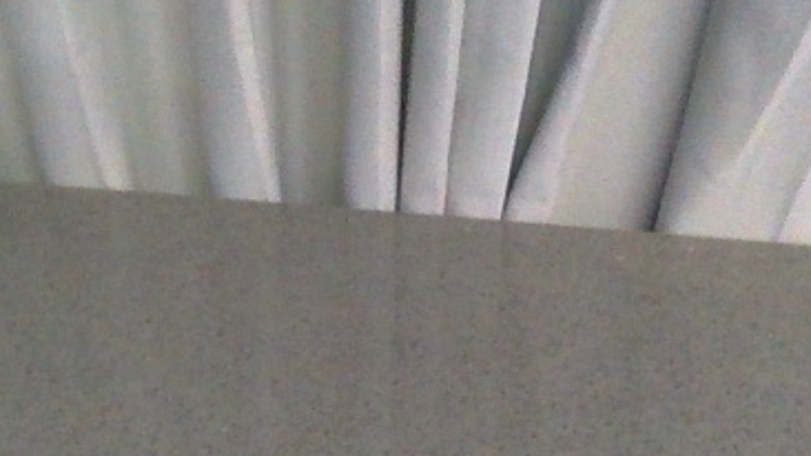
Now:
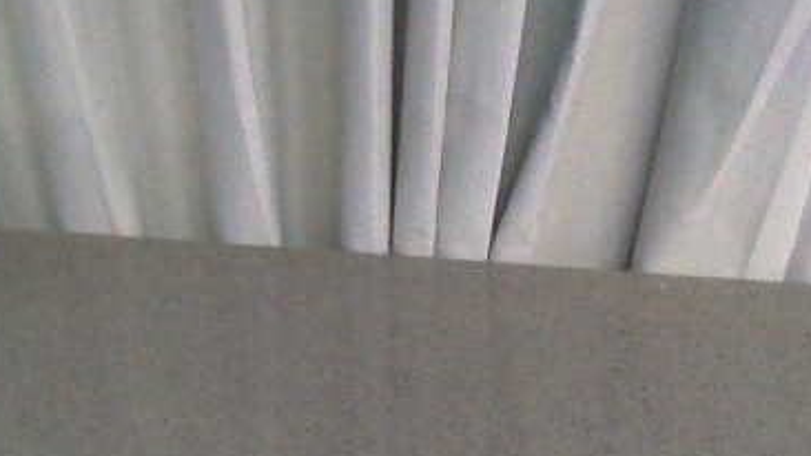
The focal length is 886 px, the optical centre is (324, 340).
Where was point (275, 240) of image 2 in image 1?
[275, 194]
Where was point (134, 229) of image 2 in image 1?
[123, 181]
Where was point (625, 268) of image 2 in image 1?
[651, 229]
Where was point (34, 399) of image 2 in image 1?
[12, 367]
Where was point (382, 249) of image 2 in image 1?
[389, 205]
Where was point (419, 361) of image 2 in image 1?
[428, 329]
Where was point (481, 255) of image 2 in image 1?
[496, 213]
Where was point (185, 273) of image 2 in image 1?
[177, 231]
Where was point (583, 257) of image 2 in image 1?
[606, 216]
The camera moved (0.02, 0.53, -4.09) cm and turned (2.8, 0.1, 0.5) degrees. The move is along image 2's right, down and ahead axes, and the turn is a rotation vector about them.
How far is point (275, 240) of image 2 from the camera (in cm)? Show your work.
In image 1: (275, 194)
Lens distortion: small
Without the rotation = (275, 194) rotated by (-2.8, -0.1, -0.5) degrees = (273, 239)
Shift in x = 273 − 275 = -2 px, too small to triangulate
Depth by eye ≈ 69.4 cm
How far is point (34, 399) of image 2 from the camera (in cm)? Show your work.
In image 1: (12, 367)
Lens distortion: small
Without the rotation = (12, 367) rotated by (-2.8, -0.1, -0.5) degrees = (10, 413)
Shift in x = 10 − 34 = -24 px
Pixels from centre = 10 − 324 = -314 px
Depth = (focal length × move right − pixels from centre × move ahead) ÷ shift = (886 × 0.02 − (-314) × (-4.09)) ÷ (-24) = (17.72 − 1284.26) ÷ (-24) = -1266.54 ÷ (-24) = 52.8 cm
